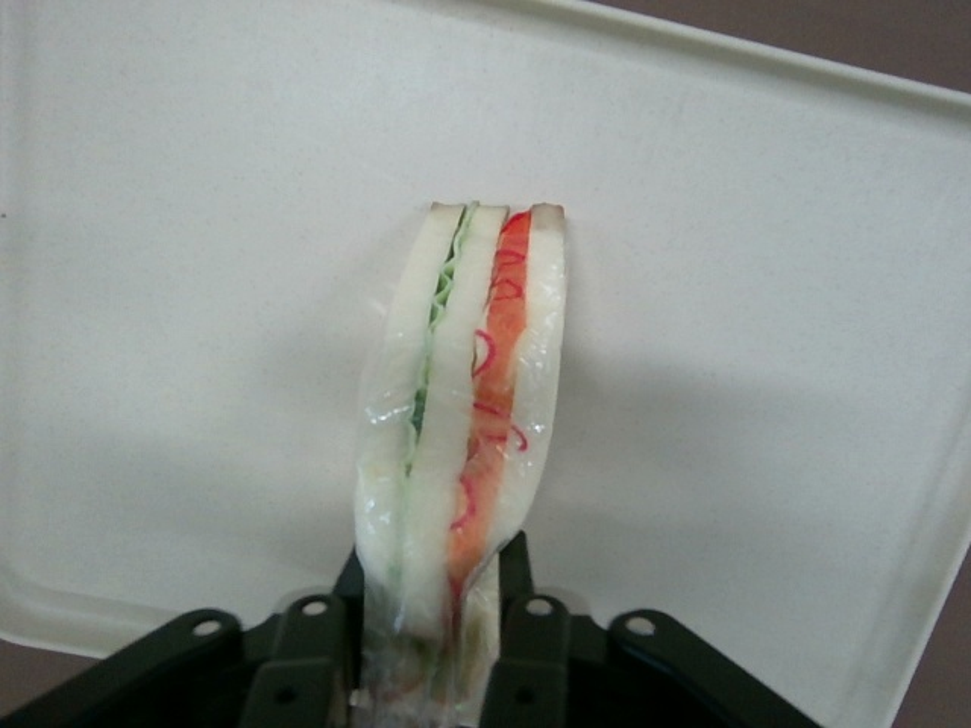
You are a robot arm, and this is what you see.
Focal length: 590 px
pre-approach TCP alignment for the wrapped sandwich at (x=463, y=426) ... Right by 0.006 m, up by 0.042 m.
the tray at (x=757, y=304) lateral offset relative to the gripper ... Right by 0.109 m.
Cam view up-or-down from the tool axis for the tray at (x=757, y=304) ... Up.
the tray at (x=757, y=304) distance from lens ... 0.211 m.
